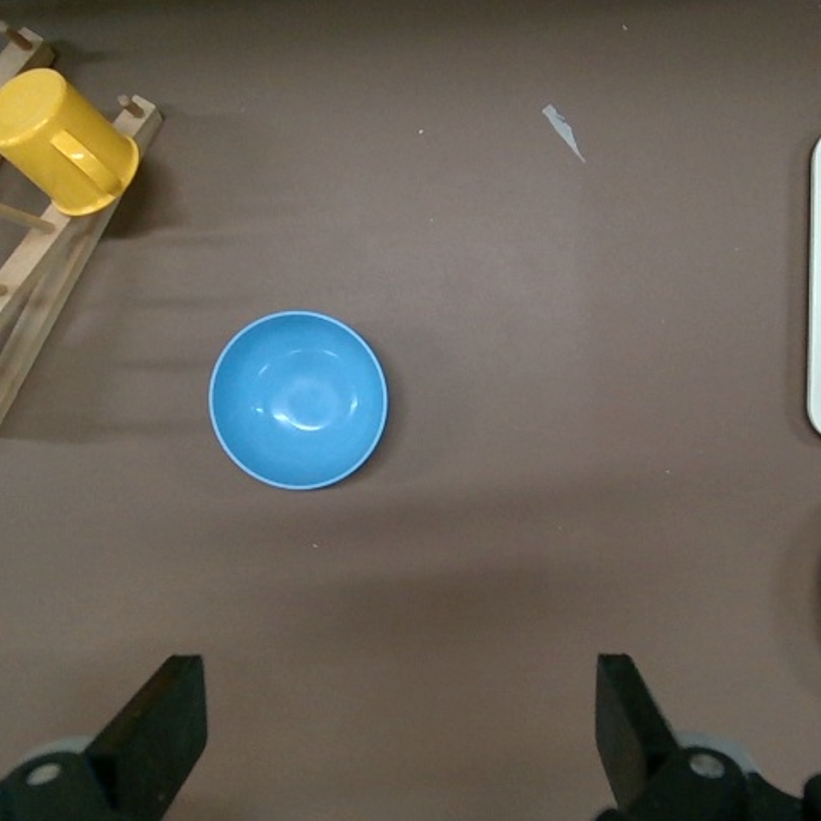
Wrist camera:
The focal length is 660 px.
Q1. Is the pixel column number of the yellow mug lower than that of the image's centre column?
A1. yes

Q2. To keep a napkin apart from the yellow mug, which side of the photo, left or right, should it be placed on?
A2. right

